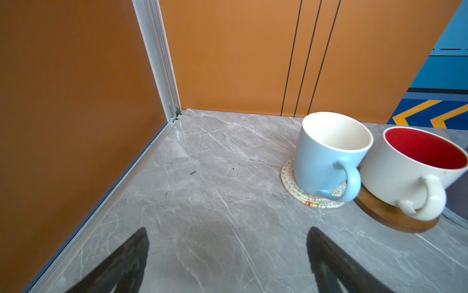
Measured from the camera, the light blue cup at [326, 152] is 7.7in away.
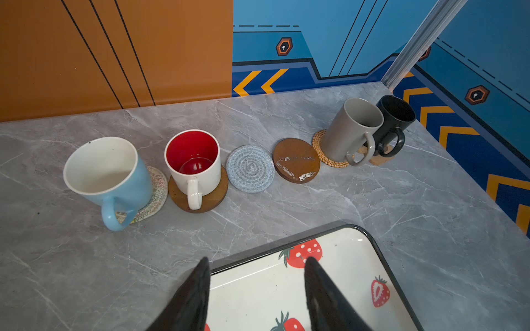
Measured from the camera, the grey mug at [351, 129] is 14.0in away.
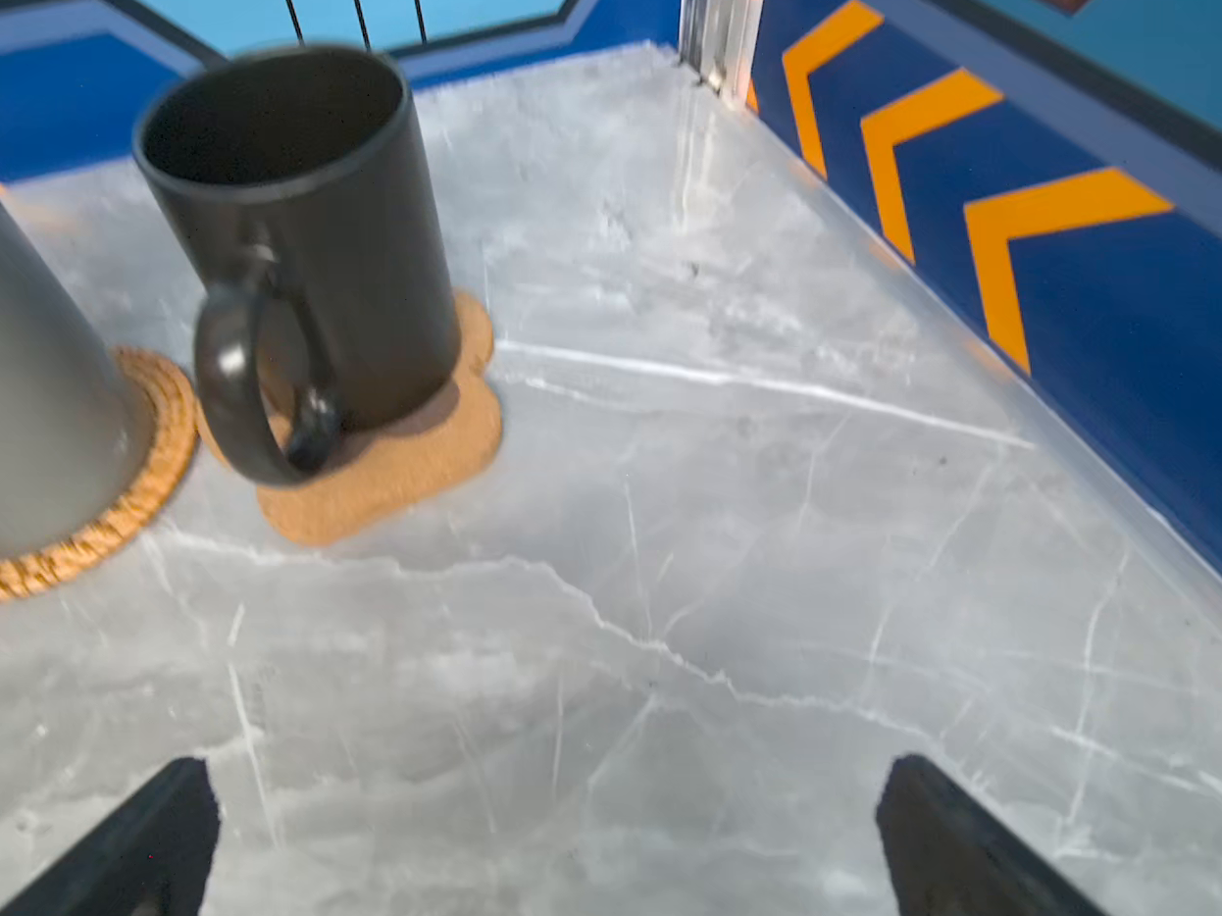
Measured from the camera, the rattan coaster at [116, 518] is 9.0in away.
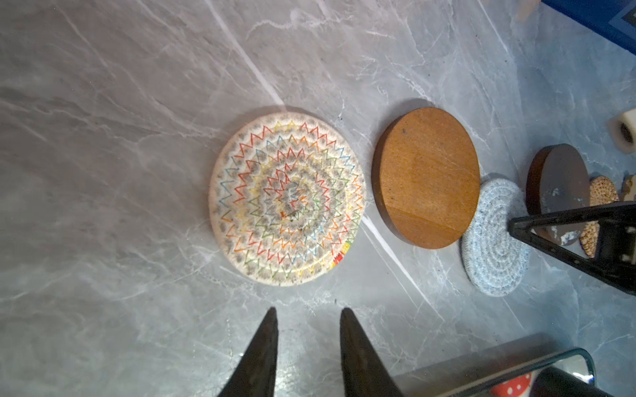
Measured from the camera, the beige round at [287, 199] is 5.7in away.
